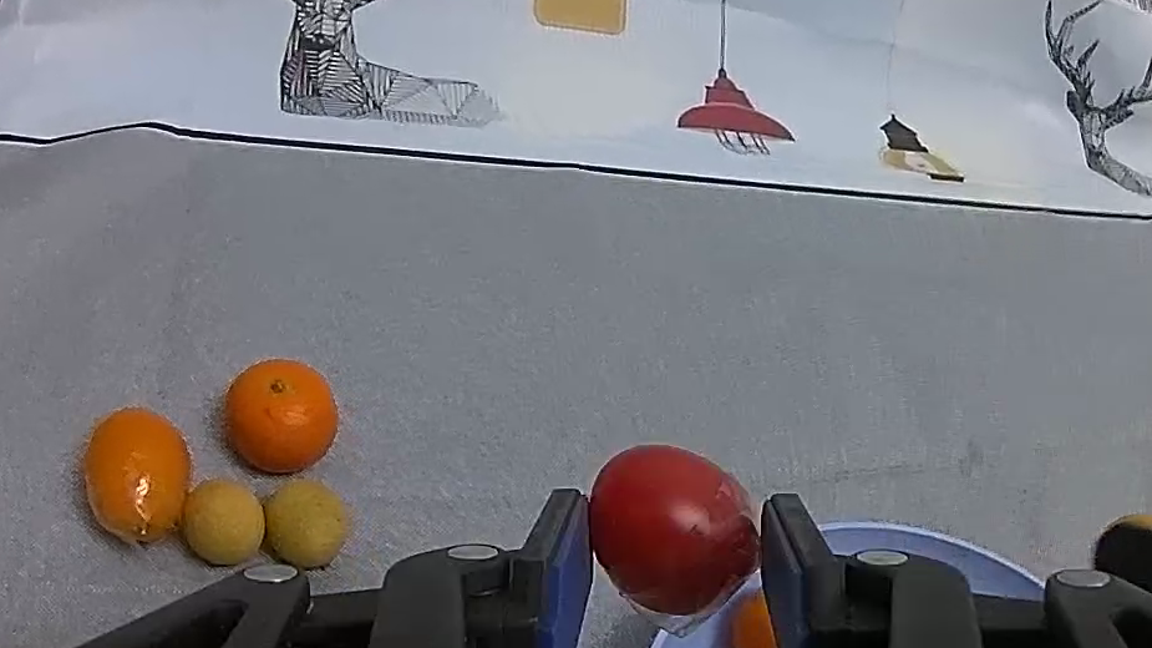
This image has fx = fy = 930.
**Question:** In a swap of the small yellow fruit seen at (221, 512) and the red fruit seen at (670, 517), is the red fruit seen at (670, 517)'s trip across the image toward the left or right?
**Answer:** left

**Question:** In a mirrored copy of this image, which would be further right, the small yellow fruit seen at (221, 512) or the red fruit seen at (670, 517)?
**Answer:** the small yellow fruit

